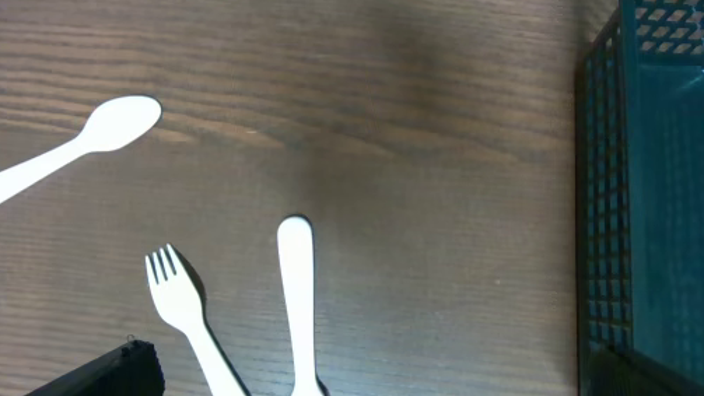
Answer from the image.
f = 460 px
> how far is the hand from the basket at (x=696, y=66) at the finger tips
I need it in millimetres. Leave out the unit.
351
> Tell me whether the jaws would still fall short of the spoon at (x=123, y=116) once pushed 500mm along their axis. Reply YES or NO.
NO
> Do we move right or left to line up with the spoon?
left
